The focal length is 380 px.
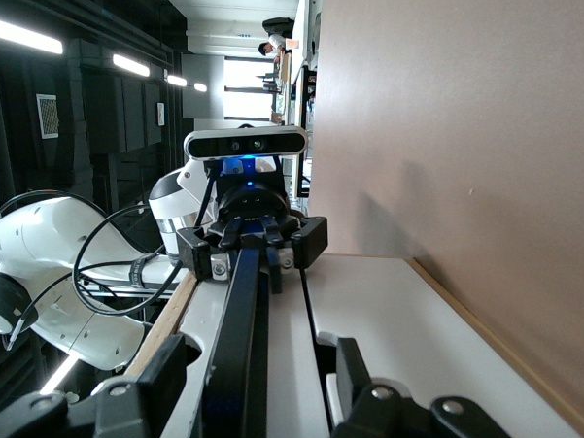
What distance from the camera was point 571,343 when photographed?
178mm

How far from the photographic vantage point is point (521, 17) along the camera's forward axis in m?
0.222

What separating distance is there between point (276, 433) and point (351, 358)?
0.159 ft

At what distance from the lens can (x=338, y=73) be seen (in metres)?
0.833

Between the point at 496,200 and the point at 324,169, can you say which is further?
the point at 324,169

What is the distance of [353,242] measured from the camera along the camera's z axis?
0.637 meters

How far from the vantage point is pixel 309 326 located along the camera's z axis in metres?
0.232

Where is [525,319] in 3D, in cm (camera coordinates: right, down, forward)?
(13.1, 5.6, 21.1)

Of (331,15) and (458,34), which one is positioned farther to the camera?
(331,15)

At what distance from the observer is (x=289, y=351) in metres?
0.208

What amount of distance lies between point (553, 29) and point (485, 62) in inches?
2.42

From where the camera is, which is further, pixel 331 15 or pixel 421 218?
pixel 331 15

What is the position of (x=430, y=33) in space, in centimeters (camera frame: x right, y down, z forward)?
(12.9, -17.3, 34.8)

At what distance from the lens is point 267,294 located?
25.3cm

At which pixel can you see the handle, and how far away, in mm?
[237,332], 155 mm

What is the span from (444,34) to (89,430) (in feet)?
1.182

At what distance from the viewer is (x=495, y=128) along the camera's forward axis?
0.245 m

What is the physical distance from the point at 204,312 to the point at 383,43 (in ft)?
1.417
